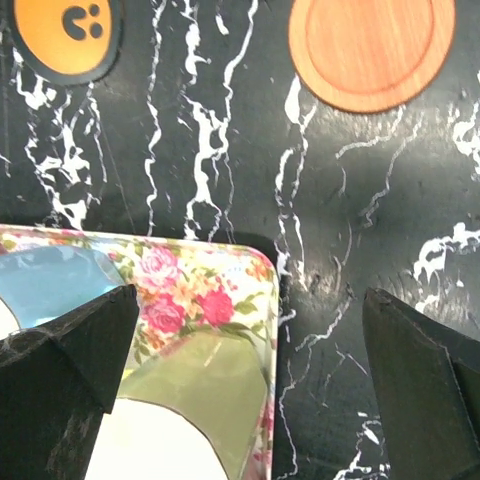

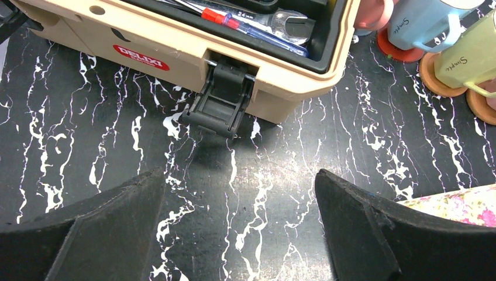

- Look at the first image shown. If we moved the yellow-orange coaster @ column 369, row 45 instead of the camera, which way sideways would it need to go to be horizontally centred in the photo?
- left
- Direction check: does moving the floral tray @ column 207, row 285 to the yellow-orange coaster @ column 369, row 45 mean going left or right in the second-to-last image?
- right
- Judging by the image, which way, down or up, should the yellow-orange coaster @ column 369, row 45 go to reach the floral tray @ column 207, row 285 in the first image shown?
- down
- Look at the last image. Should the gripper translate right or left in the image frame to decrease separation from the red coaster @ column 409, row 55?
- right
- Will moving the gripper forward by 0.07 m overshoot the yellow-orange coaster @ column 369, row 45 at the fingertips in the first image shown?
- no
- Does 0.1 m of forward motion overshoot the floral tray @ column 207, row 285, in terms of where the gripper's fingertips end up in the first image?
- yes
